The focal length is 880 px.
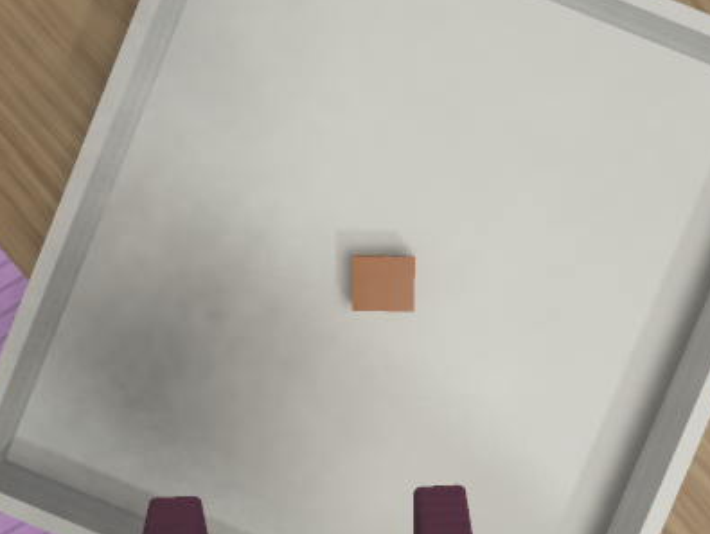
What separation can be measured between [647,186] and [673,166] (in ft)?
0.04

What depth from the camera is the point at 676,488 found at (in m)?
0.32

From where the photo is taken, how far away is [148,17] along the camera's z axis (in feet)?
1.04

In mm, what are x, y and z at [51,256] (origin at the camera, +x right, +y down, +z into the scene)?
(-110, -4, 320)

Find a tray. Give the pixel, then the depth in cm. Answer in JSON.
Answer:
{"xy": [453, 146], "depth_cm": 34.4}

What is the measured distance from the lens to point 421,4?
1.123ft

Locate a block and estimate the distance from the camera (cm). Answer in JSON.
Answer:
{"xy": [383, 283], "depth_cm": 33.3}

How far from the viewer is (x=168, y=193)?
348 millimetres

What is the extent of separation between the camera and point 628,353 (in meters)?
0.34

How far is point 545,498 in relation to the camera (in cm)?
34.7

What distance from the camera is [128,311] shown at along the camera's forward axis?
35.1 cm

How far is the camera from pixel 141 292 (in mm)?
350

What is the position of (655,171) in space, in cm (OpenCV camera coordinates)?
(11.6, -3.7, 34.1)
